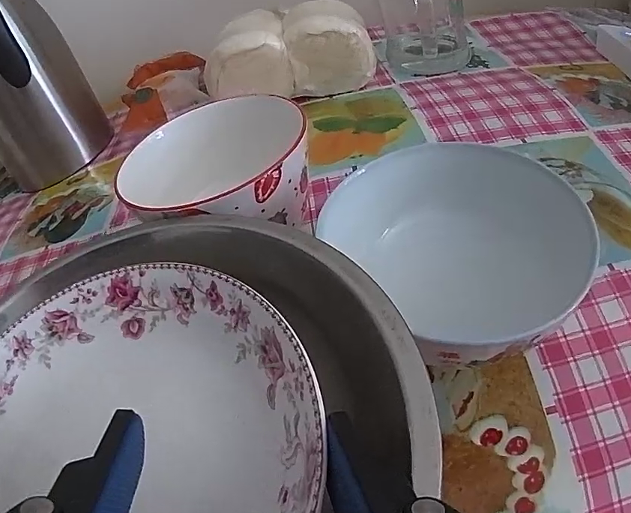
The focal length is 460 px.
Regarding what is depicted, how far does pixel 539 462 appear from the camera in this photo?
15.1 cm

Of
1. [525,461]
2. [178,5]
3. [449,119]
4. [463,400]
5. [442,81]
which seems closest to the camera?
[525,461]

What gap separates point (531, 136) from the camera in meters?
0.294

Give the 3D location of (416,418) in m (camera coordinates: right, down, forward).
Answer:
(0.027, 0.041, 0.112)

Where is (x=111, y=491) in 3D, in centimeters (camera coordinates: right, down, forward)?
(-4.0, 4.8, 7.8)

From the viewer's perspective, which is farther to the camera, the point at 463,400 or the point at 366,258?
the point at 366,258

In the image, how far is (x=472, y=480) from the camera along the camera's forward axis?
153mm

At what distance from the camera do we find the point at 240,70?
35.8 cm

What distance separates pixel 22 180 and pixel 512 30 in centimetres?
56.0

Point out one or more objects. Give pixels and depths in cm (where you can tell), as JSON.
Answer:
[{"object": "wide steel dish", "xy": [377, 327], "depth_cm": 13.8}, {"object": "floral-rimmed white plate", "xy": [189, 372], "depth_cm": 16.9}, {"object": "glass mug", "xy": [422, 4]}, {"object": "steel thermos jug", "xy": [17, 72], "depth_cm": 30.2}, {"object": "pale blue bowl", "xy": [459, 237], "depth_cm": 20.6}, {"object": "red-rimmed bowl", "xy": [212, 154], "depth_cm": 29.2}]

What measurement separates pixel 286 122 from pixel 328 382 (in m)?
0.169

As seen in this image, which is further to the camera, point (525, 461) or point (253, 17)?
point (253, 17)

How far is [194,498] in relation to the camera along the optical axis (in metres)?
0.137

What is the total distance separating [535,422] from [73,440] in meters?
0.192

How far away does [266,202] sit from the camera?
22.3cm

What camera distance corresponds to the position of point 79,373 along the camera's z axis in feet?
0.596

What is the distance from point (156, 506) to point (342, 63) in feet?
1.146

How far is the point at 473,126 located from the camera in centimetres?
31.2
